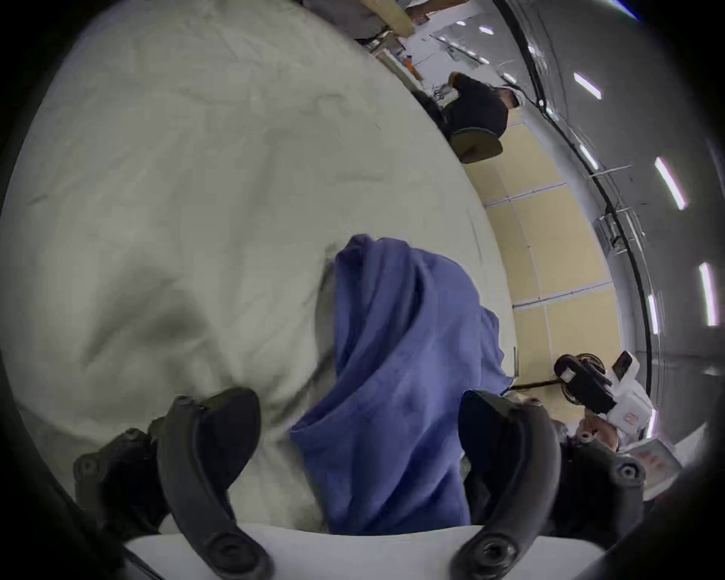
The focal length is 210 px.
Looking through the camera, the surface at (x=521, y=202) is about 151 centimetres away.
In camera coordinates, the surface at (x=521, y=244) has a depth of 148 centimetres.
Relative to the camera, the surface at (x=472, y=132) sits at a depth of 104 centimetres.
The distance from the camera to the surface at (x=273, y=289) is 9 centimetres.
